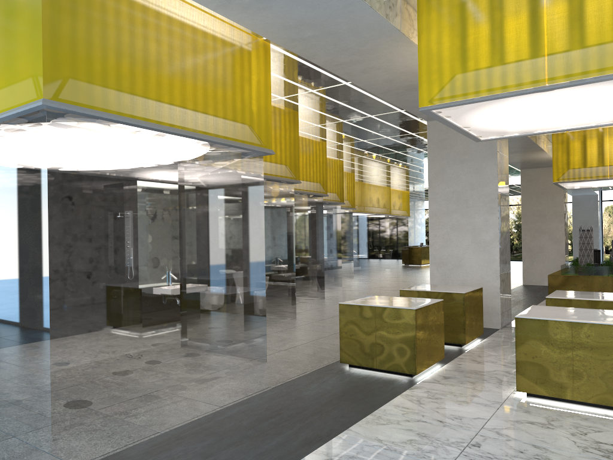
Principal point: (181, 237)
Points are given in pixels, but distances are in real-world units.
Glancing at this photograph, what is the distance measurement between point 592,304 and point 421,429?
17.6 feet

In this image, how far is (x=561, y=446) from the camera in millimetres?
5525

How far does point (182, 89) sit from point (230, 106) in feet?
3.91

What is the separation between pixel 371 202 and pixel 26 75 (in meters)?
31.6

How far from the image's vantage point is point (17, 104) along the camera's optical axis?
6262mm

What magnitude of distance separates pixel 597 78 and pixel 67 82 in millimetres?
6338

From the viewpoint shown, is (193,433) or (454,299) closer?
(193,433)

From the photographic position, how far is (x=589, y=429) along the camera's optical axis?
5.99 meters

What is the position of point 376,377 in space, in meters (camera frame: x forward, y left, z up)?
(8.38, -3.18, -2.28)

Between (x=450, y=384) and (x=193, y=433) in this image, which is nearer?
(x=193, y=433)

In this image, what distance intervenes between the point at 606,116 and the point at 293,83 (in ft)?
19.3

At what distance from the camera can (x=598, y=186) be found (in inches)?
780

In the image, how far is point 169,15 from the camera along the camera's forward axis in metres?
7.48

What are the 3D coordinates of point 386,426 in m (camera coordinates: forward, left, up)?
(6.19, -2.46, -2.28)

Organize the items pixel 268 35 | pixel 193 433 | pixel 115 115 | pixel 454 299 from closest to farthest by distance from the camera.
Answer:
pixel 193 433
pixel 115 115
pixel 268 35
pixel 454 299

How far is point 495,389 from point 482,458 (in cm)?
283

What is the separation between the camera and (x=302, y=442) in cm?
574

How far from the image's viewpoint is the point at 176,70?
7.58m

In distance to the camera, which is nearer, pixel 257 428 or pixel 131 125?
pixel 257 428

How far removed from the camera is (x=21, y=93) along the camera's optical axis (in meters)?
6.20

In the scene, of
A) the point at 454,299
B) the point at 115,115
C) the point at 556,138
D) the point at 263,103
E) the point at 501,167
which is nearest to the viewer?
the point at 115,115

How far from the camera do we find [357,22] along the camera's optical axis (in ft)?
24.0

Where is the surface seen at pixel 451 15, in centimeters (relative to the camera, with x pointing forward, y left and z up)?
(717, -378, 311)
